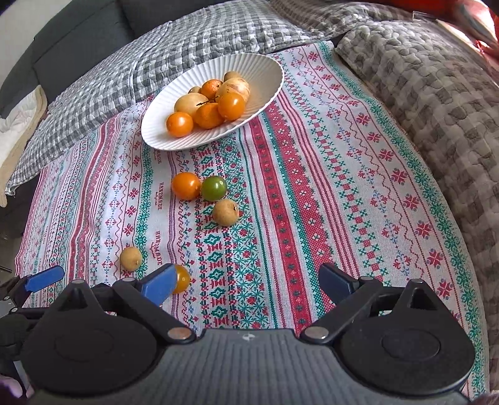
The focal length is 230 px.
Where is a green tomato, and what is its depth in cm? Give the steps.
Pixel: (214, 187)
Edges: (200, 188), (227, 188)
Size in pixels = 227 - 200 = 27 px
Real size ≈ 2.8 cm
Depth = focal length * real size / size in pixels = 230 * 2.8 / 27 = 23.9 cm
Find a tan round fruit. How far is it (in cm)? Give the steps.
Pixel: (225, 212)
Edges: (221, 198), (229, 226)
Size in pixels = sqrt((229 - 221)^2 + (226 - 198)^2) = 29 px
Real size ≈ 2.6 cm
Depth = focal length * real size / size in pixels = 230 * 2.6 / 29 = 20.6 cm
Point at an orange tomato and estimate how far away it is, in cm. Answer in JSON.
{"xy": [186, 186], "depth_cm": 24.0}
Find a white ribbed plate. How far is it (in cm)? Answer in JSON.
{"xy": [268, 70], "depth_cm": 27.7}
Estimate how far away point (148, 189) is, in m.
0.286
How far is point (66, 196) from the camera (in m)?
0.357
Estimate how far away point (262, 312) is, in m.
0.174
